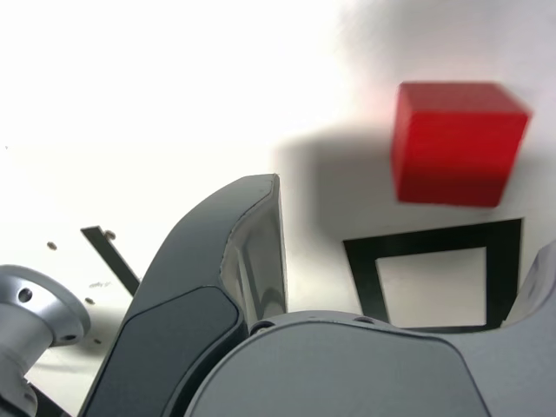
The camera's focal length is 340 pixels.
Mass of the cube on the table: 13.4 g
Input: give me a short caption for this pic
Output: A robot gripper near a red cube on a white surface.
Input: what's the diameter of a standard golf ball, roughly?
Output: A standard golf ball is about 43 mm in diameter.
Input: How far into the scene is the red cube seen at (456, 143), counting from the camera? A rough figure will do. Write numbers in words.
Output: one hundred twenty-three millimetres
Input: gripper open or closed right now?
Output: The gripper is open, with its fingers apart.
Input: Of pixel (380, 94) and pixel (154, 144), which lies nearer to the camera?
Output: pixel (380, 94)
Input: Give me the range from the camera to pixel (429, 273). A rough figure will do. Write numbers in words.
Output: two hundred thirteen millimetres
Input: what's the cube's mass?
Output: The cube's mass is 13.4 g.
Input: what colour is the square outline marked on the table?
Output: The square outline is black.
